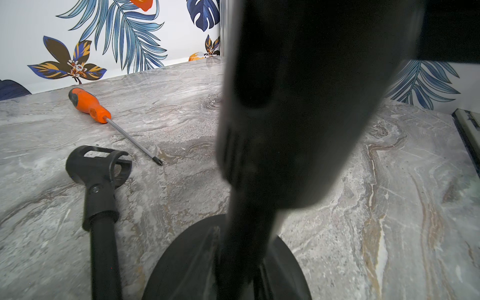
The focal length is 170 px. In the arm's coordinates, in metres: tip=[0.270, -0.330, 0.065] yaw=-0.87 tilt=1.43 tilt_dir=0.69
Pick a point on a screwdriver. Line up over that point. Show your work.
Screwdriver: at (85, 102)
Spot straight below the gripper: (236, 236)
Error right in the picture ≈ -0.246 m
Error up in the picture ≈ 0.210 m
Picture right, in the arm's axes = (cos(yaw), sin(yaw)) = (cos(-0.87), sin(-0.87)) = (0.645, -0.764)
Picture up, in the arm's axes = (-sin(yaw), cos(yaw)) = (0.764, 0.645)
Move = error right × picture right + error up × picture up = -0.246 × (0.645, -0.764) + 0.210 × (0.764, 0.645) = (0.002, 0.323) m
Target = tip + move = (0.270, -0.330) + (0.002, 0.323) = (0.272, -0.007) m
Length of the move = √(0.002² + 0.323²) = 0.323 m
Lined up to begin with (within 0.02 m)? 0.323 ≥ 0.02, so no
